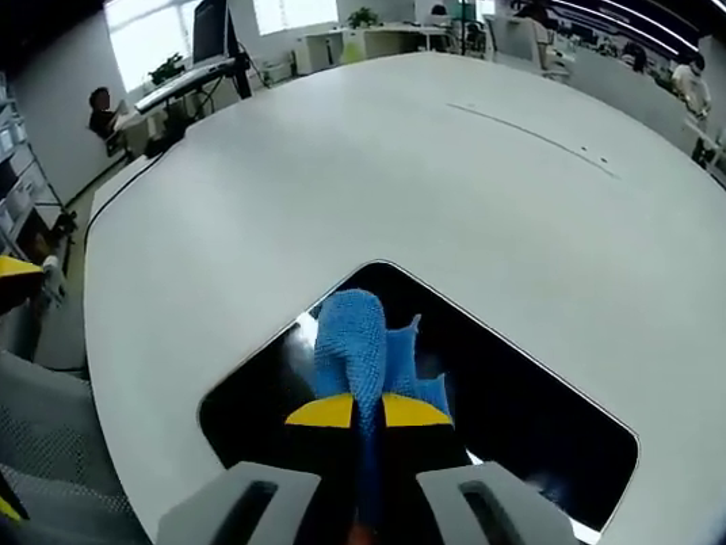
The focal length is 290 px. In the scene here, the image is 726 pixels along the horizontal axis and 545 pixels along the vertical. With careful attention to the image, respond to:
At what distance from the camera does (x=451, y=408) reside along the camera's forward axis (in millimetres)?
122

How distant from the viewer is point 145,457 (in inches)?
4.32

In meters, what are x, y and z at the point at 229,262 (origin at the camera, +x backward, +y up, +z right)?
(-0.204, 0.008, -0.103)

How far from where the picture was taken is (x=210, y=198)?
0.268 m

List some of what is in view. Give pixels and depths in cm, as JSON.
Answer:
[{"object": "blue cleaning cloth", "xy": [356, 336], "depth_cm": 11.7}]

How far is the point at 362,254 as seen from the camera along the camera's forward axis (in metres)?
0.196

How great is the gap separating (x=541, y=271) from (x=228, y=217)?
26.3 centimetres

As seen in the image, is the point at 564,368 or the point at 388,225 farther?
the point at 388,225

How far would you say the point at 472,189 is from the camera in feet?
0.775

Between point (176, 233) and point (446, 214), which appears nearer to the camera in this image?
point (446, 214)

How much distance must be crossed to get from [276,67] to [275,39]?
0.518 m

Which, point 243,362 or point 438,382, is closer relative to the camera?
point 438,382

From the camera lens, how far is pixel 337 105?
417 mm

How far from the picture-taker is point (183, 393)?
0.139m

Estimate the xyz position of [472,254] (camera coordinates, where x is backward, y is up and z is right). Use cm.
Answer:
(-18.8, 1.2, 7.6)

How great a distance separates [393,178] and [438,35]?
14.086 feet

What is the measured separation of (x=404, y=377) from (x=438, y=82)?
0.601m

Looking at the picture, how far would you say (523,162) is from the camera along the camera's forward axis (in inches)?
10.50
